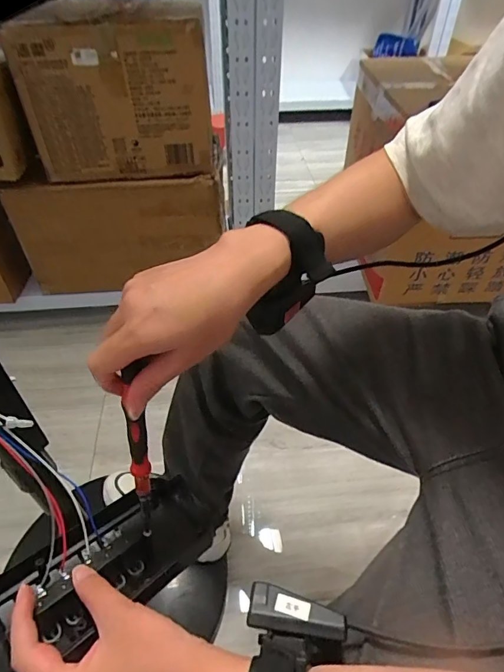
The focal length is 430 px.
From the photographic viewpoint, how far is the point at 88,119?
2.972 feet

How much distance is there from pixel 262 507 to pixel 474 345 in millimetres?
600

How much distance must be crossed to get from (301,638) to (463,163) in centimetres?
36.1

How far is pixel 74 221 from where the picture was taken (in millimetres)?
1040

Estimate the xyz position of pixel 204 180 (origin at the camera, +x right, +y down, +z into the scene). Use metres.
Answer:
(-0.109, -0.359, 0.986)

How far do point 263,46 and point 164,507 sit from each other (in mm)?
865

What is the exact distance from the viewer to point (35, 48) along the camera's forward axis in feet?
2.541

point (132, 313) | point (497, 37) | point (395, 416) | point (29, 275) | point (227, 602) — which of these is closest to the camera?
point (132, 313)

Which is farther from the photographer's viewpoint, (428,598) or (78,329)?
(78,329)

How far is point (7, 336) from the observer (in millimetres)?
1230

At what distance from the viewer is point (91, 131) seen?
912 millimetres

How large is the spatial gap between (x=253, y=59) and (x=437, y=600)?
3.071 ft

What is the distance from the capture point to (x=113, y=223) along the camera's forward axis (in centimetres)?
105.1

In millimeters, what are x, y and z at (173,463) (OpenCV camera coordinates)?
(-130, 210, 703)

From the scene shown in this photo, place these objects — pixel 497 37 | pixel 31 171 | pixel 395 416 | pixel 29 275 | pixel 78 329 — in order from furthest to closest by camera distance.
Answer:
pixel 78 329 > pixel 29 275 > pixel 31 171 > pixel 395 416 > pixel 497 37

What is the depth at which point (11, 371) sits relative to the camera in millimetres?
1102

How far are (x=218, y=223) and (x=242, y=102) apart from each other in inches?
11.19

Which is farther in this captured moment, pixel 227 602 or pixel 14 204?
pixel 14 204

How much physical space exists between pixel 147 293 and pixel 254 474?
0.747 m

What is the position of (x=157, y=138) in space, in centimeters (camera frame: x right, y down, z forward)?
(-20.5, -42.7, 92.3)

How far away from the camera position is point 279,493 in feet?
3.022

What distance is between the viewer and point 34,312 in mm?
1226

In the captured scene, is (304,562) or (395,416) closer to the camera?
(395,416)
